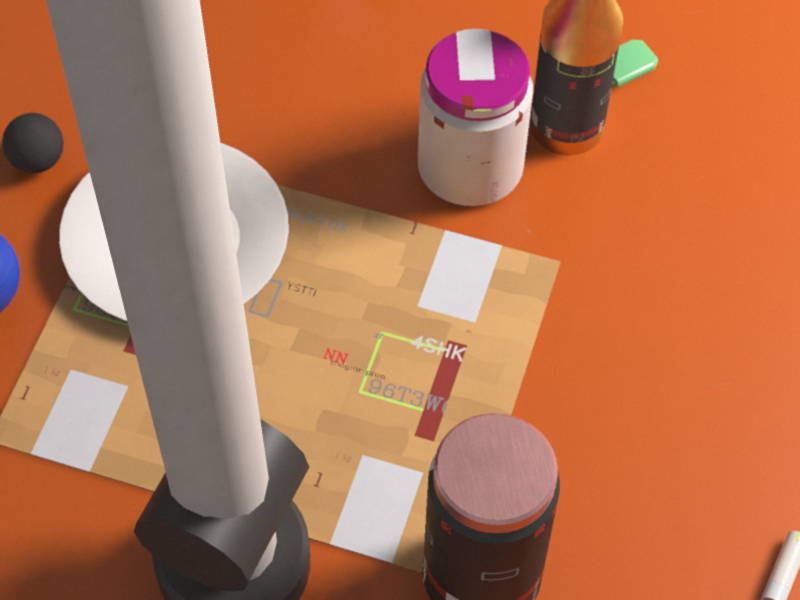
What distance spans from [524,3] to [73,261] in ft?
1.318

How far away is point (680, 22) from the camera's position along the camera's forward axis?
1353mm

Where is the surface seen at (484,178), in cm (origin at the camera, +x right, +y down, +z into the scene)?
(5.8, -8.3, 122.8)

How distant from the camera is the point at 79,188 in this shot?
1.244 meters

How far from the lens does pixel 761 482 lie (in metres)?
1.152

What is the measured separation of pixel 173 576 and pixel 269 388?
16.0 centimetres

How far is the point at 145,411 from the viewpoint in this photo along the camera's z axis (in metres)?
1.172

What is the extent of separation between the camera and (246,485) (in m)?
0.971

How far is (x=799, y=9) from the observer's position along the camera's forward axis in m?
1.361

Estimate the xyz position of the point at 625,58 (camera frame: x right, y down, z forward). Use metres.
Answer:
(0.167, -0.179, 1.322)

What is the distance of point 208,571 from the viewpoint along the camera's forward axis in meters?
1.021

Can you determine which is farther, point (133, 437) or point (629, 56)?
point (629, 56)

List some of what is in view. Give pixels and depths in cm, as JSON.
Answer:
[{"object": "ball", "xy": [32, 143], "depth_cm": 123.9}]

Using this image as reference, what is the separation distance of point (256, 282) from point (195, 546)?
259 millimetres

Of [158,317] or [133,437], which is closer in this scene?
[158,317]

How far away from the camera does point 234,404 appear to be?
89.5 cm

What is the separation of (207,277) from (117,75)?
149mm

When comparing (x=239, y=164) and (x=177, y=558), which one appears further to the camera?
(x=239, y=164)
